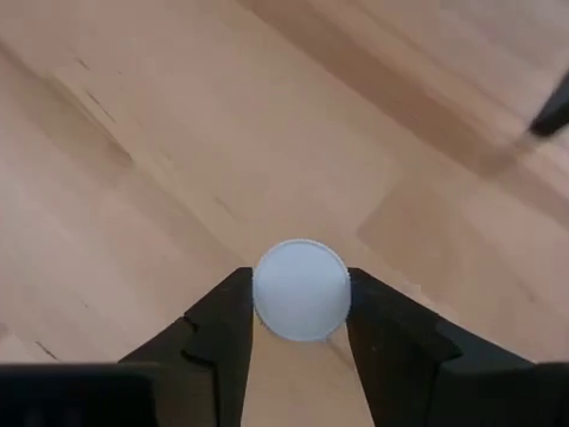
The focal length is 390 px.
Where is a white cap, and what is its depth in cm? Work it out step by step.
Position in the image: (301, 280)
Endpoints: (301, 240), (301, 341)
Size in pixels = 341 - 240 = 101 px
Real size ≈ 2.6 cm
Depth = focal length × real size / size in pixels = 390 × 2.6 / 101 = 10.0 cm
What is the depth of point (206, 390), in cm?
5.5
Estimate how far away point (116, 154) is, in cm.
19.6
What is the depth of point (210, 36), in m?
0.22
